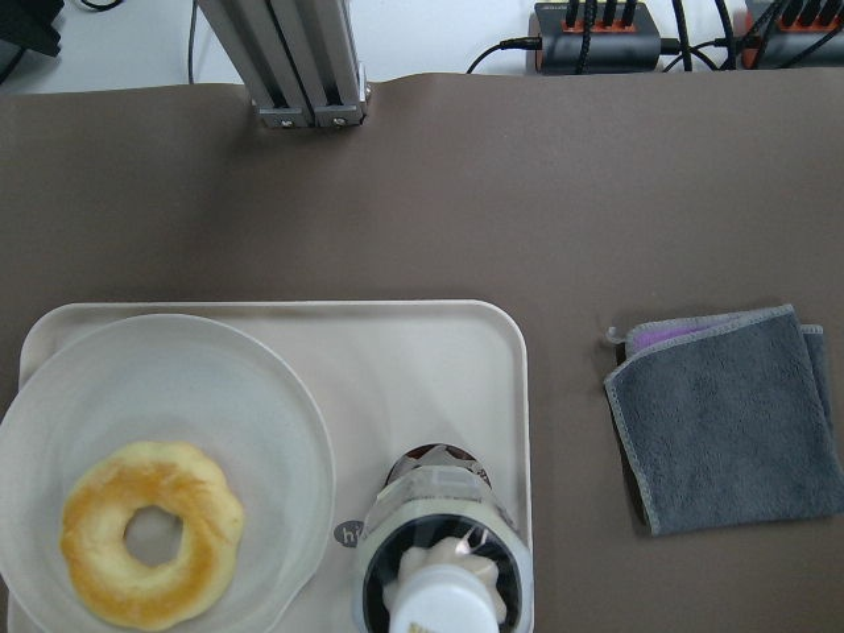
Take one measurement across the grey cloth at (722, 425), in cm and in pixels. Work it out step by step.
Real size ~ 12.5 cm
Edge pixels: (709, 315), (735, 525)
Apparent size = sqrt((735 - 709)**2 + (525 - 315)**2) = 212 px
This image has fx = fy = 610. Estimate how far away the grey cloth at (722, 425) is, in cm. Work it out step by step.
Depth = focal length * real size / apparent size = 610 * 12.5 / 212 = 36.0 cm
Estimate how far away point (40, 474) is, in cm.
36.4
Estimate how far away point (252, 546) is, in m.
0.364
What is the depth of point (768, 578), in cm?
36.7
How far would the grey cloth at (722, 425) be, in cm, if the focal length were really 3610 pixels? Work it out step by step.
Depth = focal length * real size / apparent size = 3610 * 12.5 / 212 = 212.9 cm
